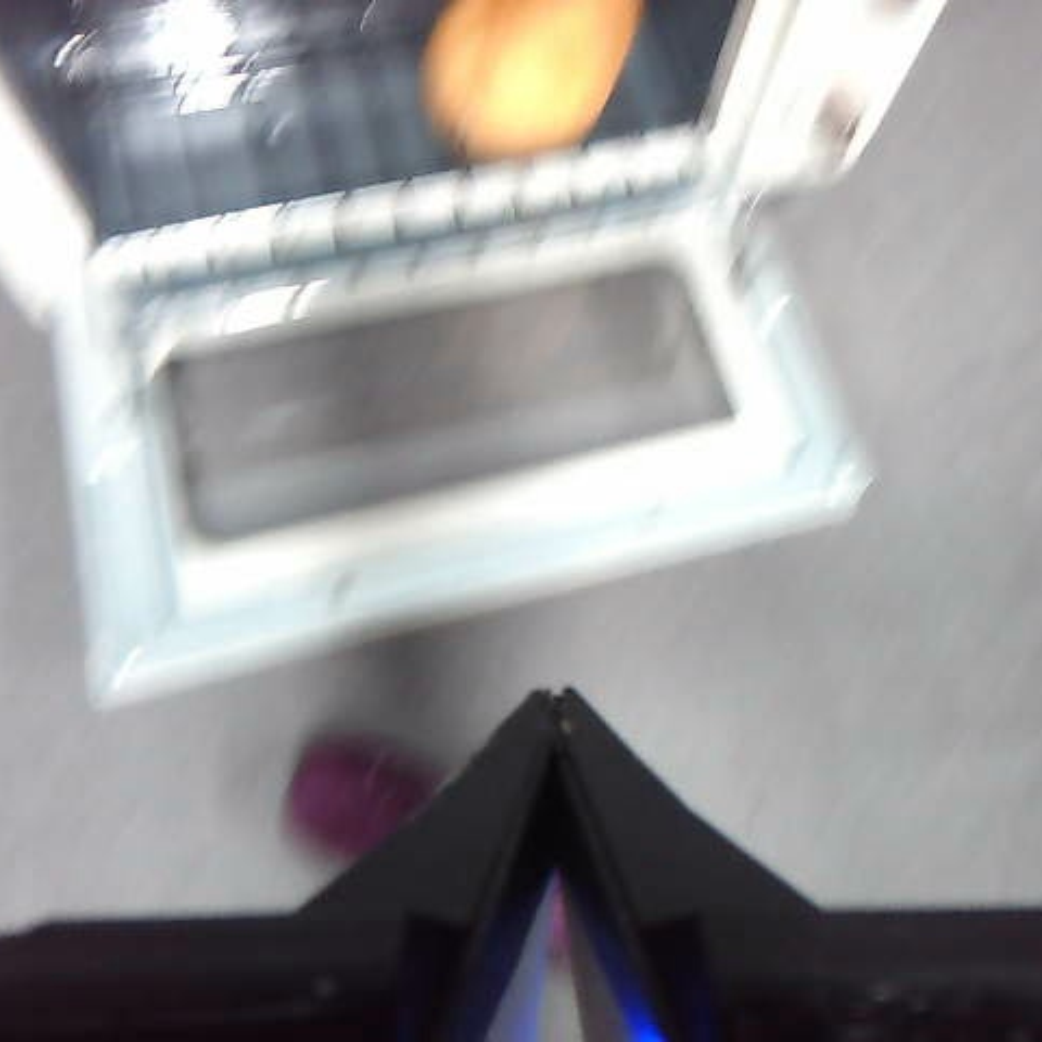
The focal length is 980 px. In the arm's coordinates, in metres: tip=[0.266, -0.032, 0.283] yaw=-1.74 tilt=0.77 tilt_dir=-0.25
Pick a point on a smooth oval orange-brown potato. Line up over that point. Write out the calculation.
Smooth oval orange-brown potato: pixel (519, 74)
Where the gripper would land: (504, 889)
Gap right in the image ≈ -0.001 m
Gap up in the image ≈ 0.273 m
Image right, in the arm's axes = (cos(yaw), sin(yaw)) = (cos(-1.74), sin(-1.74)) = (-0.168, -0.986)
Image up, in the arm's axes = (-sin(yaw), cos(yaw)) = (0.986, -0.168)
Move = gap right * image right + gap up * image up = -0.001 * (-0.168, -0.986) + 0.273 * (0.986, -0.168) = (0.269, -0.045) m
Target = tip + move = (0.266, -0.032) + (0.269, -0.045) = (0.535, -0.077) m
Length of the move = sqrt(0.269^2 + (-0.045)^2) = 0.273 m
Lined up already (within 0.02 m)? 0.273 >= 0.02, so no
